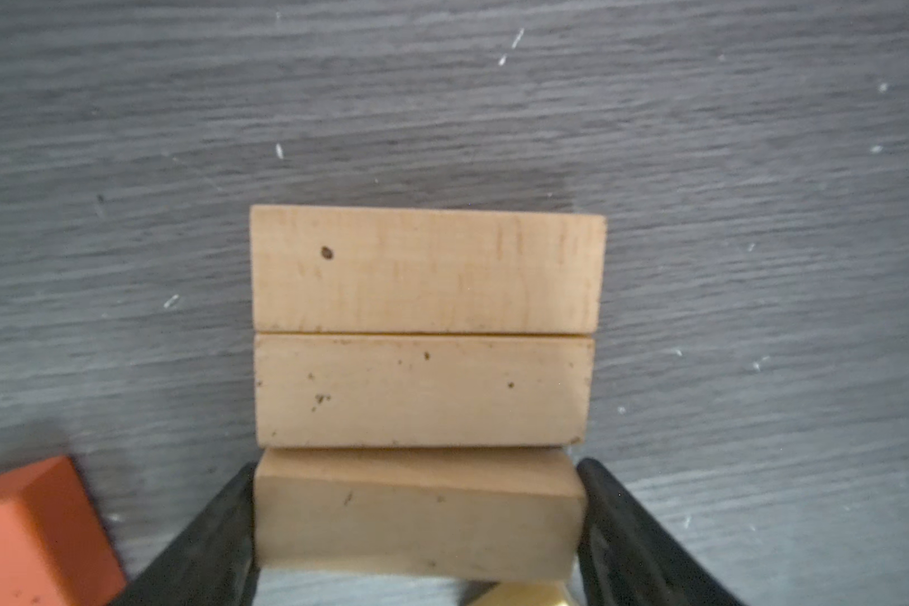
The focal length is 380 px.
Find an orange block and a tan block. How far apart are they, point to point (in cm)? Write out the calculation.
Orange block: pixel (5, 552), depth ≈ 8.1 cm
Tan block: pixel (445, 512), depth ≈ 7.8 cm
Offset in the image plane ≈ 9.5 cm
Depth offset = 8.1 - 7.8 = 0.3 cm
Distance = √(offset in the image plane² + depth offset²) = √(9.5² + 0.3²) = 9.5 cm
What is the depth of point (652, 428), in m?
0.105
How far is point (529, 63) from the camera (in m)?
0.090
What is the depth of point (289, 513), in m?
0.078
